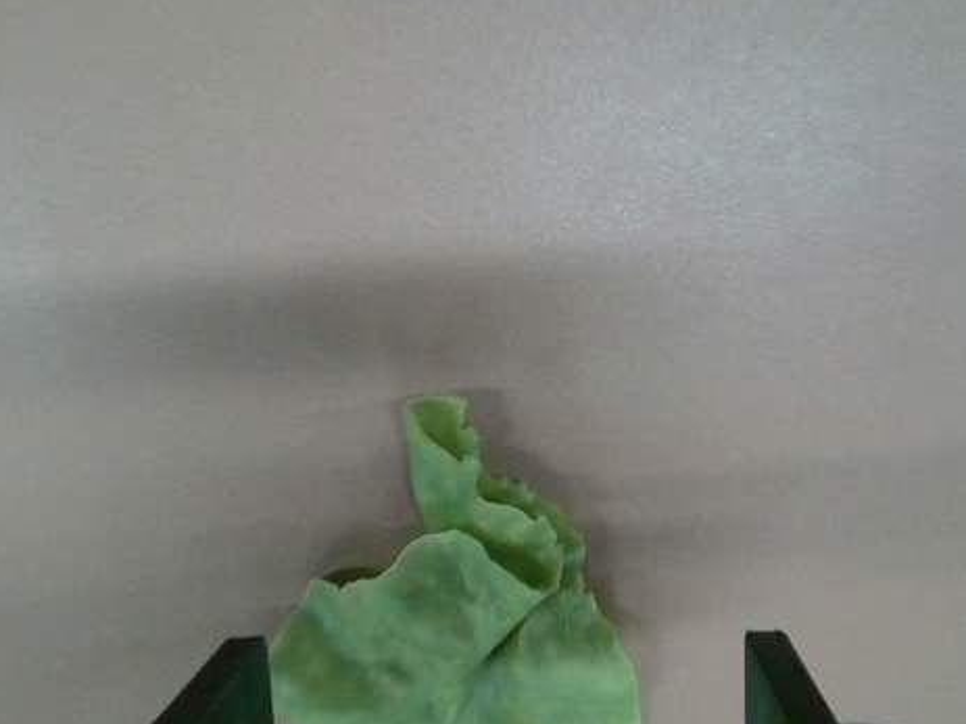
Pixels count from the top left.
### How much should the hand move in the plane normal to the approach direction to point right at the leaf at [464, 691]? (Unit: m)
It's 0.016 m left and 0.043 m down in the gripper's frame.

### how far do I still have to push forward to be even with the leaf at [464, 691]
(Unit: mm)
Looks like 58 mm.

